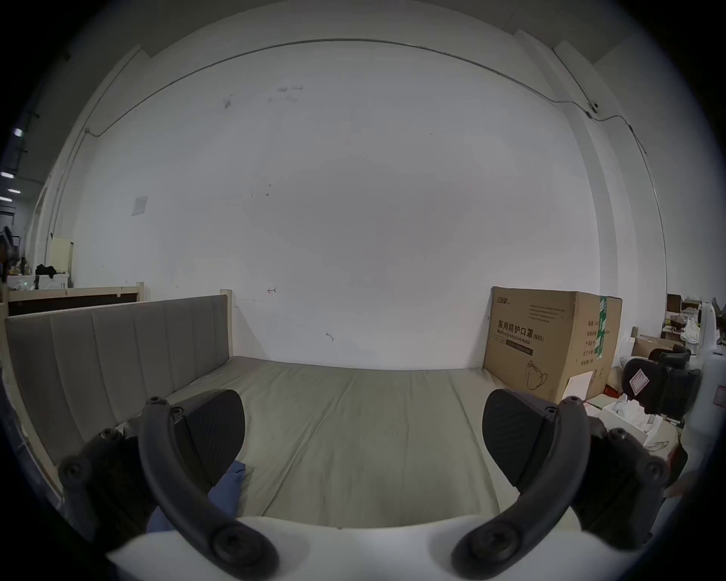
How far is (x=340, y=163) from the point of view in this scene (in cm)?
107.9

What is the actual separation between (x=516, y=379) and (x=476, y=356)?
33.8cm

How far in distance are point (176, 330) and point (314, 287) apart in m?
0.69

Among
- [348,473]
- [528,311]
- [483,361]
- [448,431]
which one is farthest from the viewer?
[483,361]

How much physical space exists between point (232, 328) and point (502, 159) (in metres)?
2.05

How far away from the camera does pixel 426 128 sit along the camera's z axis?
108.1 centimetres

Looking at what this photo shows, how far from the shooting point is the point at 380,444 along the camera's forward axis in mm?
509

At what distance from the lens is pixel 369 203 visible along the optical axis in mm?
1095

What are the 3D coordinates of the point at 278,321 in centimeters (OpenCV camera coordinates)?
(-46.0, 16.3, 110.1)

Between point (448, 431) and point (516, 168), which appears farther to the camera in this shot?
point (516, 168)

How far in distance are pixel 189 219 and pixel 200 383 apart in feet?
3.41

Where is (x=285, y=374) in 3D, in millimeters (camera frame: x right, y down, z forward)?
(-372, 396, 938)

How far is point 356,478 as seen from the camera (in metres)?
0.38

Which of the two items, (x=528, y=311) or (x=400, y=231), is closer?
(x=528, y=311)

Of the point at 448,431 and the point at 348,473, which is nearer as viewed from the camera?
the point at 348,473

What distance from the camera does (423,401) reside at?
0.77 metres

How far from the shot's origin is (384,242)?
1.11m

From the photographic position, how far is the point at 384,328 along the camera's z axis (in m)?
1.12

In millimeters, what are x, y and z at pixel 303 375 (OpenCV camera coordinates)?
(-288, 403, 959)

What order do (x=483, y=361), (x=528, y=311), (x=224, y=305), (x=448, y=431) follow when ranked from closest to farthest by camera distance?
(x=448, y=431) < (x=528, y=311) < (x=224, y=305) < (x=483, y=361)

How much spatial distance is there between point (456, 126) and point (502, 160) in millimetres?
394

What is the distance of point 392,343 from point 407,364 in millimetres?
155

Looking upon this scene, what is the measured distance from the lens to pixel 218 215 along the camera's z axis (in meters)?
1.06
